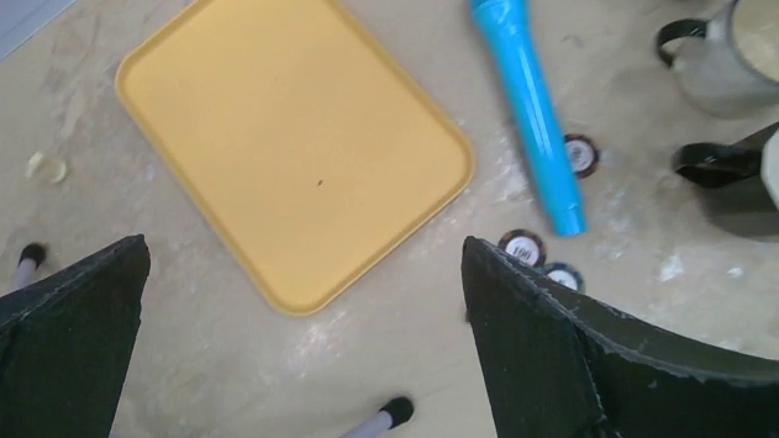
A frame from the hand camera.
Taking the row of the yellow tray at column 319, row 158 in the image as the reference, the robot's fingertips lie below it.
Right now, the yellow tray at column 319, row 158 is 336 millimeters from the gripper tips.
